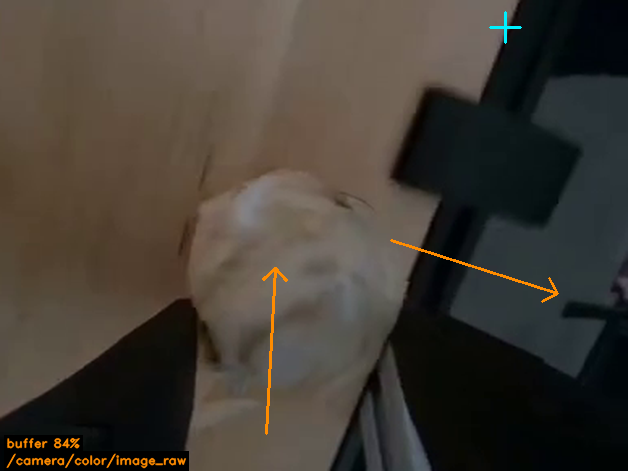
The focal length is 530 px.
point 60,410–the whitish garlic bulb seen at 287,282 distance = 4.7 cm
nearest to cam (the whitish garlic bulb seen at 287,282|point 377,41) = the whitish garlic bulb seen at 287,282
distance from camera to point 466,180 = 14.5 cm
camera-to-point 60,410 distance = 5.7 cm
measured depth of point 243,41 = 10.8 cm
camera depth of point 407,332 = 10.2 cm
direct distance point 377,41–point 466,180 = 4.5 cm
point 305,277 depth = 9.7 cm
